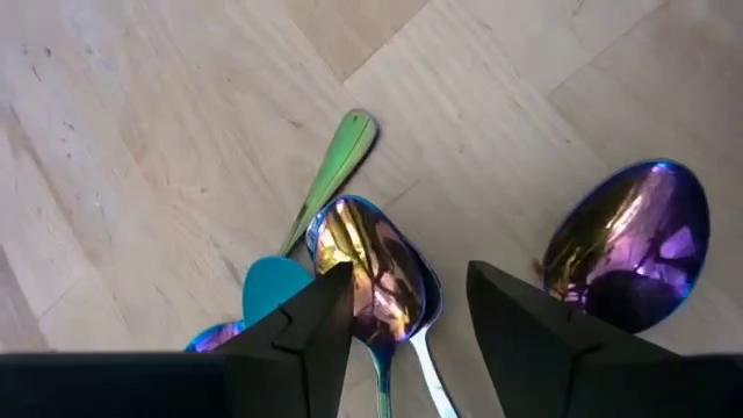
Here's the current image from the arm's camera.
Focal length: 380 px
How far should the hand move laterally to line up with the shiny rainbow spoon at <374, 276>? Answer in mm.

Left 10mm

